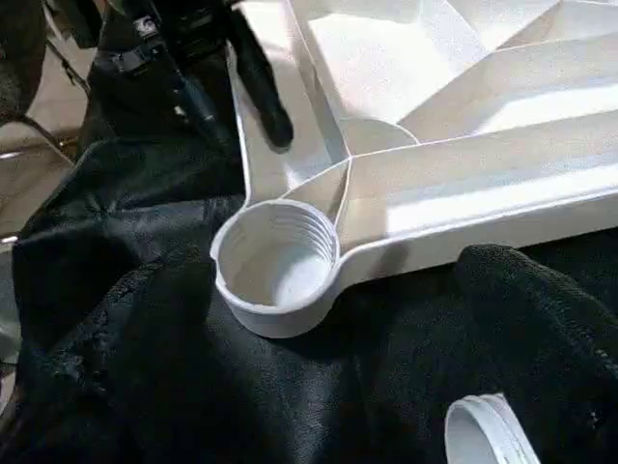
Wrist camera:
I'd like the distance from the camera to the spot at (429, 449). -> 15.2 centimetres
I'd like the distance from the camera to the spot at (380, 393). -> 16.4 centimetres
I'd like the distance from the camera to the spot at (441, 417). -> 16.0 centimetres
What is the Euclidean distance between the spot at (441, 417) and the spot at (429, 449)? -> 1.5 centimetres
